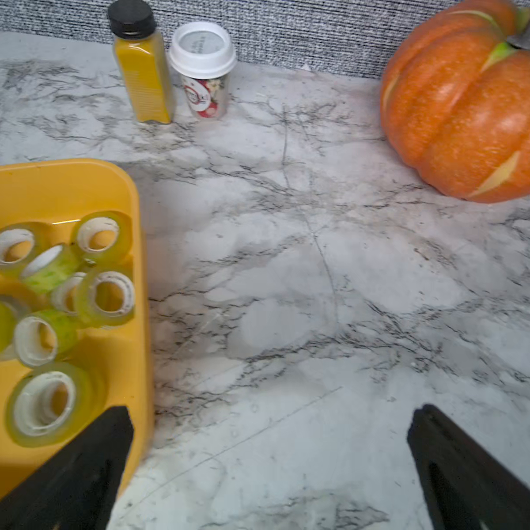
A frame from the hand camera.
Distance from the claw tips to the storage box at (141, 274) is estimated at sixteen centimetres.
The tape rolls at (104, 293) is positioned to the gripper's left.
